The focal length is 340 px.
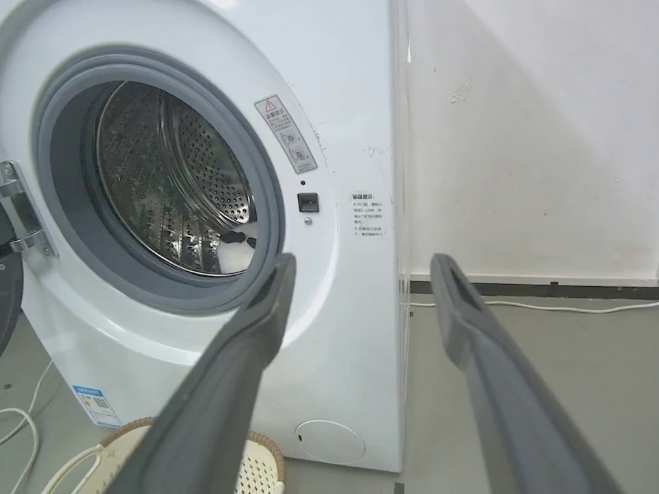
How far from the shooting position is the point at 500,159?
0.78 meters

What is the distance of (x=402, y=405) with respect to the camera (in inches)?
19.25

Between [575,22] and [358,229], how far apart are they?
2.252 ft

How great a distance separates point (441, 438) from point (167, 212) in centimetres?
62.5

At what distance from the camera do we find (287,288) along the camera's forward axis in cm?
10.1

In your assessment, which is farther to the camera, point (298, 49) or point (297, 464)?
point (297, 464)

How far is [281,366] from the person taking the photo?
1.543 feet

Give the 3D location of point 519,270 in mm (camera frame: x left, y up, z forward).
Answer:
(-519, -65, 878)

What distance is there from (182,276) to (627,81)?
951mm

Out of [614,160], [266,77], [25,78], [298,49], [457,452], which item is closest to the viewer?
[298,49]

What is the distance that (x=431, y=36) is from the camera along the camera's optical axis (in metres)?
0.70

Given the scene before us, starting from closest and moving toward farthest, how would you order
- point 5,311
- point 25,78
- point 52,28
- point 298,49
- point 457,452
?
point 298,49 < point 52,28 < point 25,78 < point 5,311 < point 457,452

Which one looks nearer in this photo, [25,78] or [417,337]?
[25,78]

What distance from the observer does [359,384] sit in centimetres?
45.3

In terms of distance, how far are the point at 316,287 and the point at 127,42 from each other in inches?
12.87

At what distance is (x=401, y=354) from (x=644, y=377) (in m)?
0.60

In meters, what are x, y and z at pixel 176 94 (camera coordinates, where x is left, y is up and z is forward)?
(0.157, 0.157, 0.352)

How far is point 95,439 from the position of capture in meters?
0.69

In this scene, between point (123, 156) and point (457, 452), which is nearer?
point (123, 156)

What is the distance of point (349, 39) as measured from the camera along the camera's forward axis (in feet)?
0.90

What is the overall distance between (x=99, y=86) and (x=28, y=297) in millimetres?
369

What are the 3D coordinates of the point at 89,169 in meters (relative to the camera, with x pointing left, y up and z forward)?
(0.350, 0.114, 0.508)

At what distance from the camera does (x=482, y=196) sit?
823 mm
